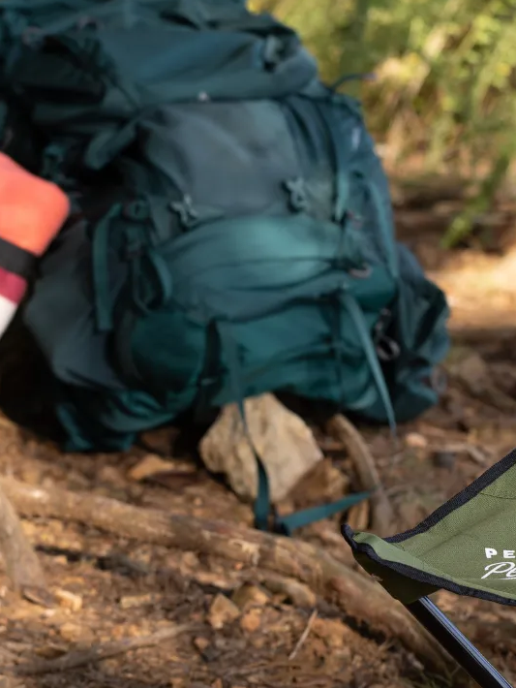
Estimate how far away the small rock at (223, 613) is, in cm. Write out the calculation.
Edge pixels: (208, 624), (234, 602)
Physical span ≈ 8.6 cm
Apparent span = √((234 − 208)² + (624 − 602)²) = 34 px
Focal length ≈ 1220 px
Distance from the camera = focal length × physical span ÷ apparent span = 1220 × 8.6 ÷ 34 = 308.6 cm
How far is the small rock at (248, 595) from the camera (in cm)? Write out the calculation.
Edge pixels: (232, 596), (269, 596)
Physical span ≈ 9.4 cm
Apparent span = 269 − 232 = 37 px
Distance from the camera = focal length × physical span ÷ apparent span = 1220 × 9.4 ÷ 37 = 309.9 cm
